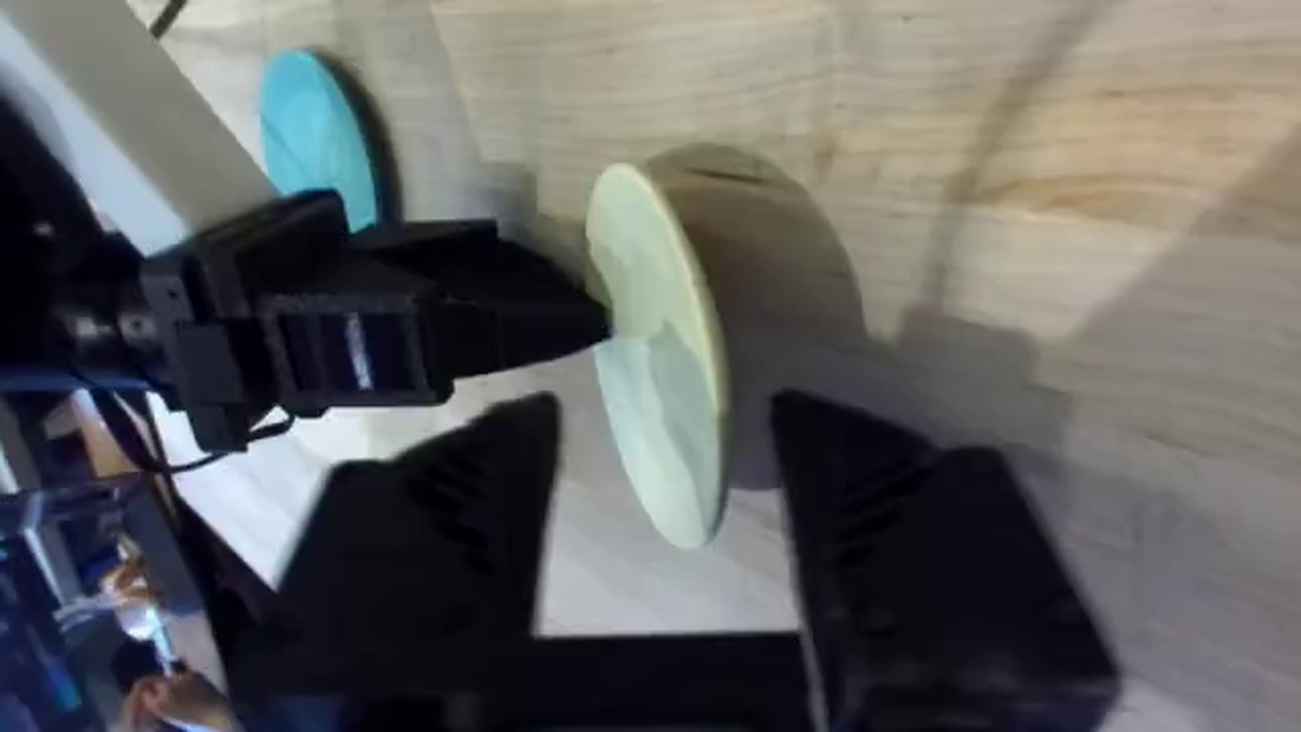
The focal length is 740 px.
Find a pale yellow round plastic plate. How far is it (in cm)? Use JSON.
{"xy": [661, 364], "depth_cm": 21.5}
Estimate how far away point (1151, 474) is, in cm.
16.6
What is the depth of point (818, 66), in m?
0.189
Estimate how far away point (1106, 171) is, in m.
0.153
